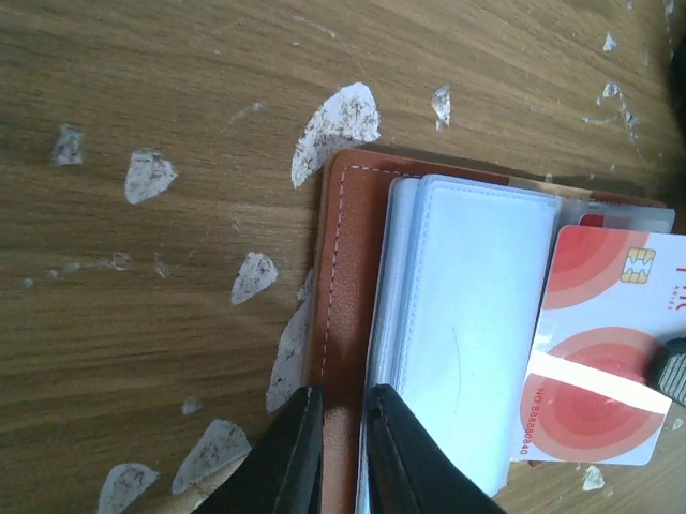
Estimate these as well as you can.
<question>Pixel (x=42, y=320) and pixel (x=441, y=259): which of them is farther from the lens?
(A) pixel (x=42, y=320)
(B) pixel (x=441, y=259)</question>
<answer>(B)</answer>
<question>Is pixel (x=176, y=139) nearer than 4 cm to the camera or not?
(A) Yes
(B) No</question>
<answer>(B)</answer>
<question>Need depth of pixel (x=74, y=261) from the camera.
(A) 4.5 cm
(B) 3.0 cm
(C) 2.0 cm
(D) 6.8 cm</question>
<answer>(D)</answer>
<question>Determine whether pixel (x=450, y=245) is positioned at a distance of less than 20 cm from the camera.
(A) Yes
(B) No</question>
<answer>(A)</answer>
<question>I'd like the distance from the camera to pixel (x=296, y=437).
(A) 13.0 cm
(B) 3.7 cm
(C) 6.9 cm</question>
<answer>(C)</answer>
